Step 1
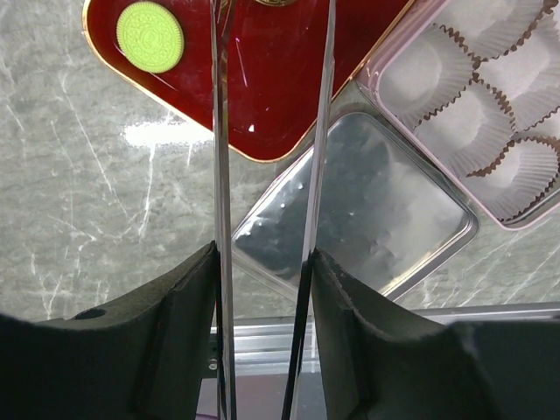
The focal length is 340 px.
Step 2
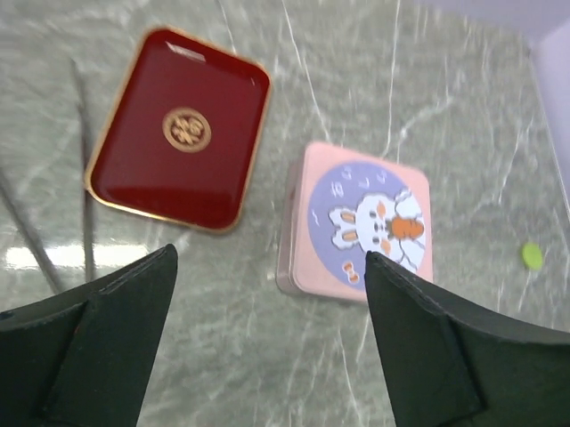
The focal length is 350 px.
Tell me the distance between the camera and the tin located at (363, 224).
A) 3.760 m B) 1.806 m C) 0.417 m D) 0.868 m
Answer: C)
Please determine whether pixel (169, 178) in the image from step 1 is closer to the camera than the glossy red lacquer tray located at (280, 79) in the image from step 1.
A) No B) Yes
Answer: A)
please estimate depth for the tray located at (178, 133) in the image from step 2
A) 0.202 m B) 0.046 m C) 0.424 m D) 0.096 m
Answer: C)
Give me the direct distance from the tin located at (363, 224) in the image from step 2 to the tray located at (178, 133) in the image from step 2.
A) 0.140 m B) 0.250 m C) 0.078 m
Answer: B)
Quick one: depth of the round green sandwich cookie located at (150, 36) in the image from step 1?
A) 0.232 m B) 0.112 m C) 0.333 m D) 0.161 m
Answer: A)
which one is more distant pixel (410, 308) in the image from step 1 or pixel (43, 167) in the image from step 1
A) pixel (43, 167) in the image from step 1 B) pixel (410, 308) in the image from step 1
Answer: B)
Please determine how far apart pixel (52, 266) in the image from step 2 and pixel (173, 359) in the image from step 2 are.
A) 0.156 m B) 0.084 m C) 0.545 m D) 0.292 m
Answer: A)
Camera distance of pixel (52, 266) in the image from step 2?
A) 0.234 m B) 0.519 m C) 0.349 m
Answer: C)
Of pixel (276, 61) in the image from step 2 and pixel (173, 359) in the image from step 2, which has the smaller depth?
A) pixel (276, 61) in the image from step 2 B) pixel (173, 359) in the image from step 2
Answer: B)
